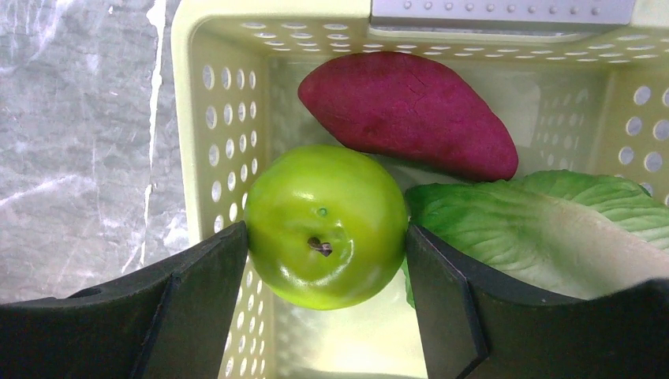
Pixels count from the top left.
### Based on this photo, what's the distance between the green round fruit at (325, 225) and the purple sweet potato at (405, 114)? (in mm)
61

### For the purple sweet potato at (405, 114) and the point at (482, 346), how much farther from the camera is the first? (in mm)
81

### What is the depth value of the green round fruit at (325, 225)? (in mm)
134

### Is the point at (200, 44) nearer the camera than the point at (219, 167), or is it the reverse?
point at (200, 44)

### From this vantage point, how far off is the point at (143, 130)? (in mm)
205

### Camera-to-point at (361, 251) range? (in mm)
134

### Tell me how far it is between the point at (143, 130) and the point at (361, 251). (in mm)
157

